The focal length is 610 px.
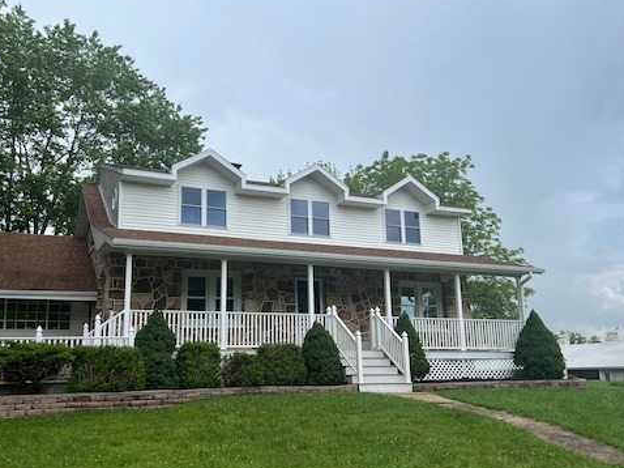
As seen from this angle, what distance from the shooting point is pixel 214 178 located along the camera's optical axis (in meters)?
17.9

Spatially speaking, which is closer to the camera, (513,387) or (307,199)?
(513,387)

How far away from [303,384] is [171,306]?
4538mm

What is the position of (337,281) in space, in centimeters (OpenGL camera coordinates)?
(77, -146, -1860)

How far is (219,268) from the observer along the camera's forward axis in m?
17.2

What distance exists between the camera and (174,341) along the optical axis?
13.4m

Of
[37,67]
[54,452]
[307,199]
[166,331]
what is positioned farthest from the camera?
[37,67]

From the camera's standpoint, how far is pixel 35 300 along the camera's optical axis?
16.7 meters

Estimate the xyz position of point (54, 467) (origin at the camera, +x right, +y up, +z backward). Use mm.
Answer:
(-3079, -2784, -7109)

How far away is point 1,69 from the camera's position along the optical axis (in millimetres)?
24542

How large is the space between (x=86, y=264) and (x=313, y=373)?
27.1 ft

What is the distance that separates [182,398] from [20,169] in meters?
15.7

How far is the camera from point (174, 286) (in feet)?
54.1

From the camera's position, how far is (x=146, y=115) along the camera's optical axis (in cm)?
2814

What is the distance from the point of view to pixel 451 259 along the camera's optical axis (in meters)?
18.9

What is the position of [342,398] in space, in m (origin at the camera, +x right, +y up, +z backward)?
(0.61, -3.27, -12.14)

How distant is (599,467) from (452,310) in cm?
1245

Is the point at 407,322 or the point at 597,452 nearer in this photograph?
the point at 597,452

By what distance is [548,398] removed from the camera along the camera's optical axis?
515 inches

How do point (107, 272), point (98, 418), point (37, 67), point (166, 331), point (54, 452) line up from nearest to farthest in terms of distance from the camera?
point (54, 452) → point (98, 418) → point (166, 331) → point (107, 272) → point (37, 67)

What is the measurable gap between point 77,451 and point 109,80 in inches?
931

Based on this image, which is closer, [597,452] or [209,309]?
[597,452]

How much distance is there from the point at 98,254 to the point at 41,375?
5738mm
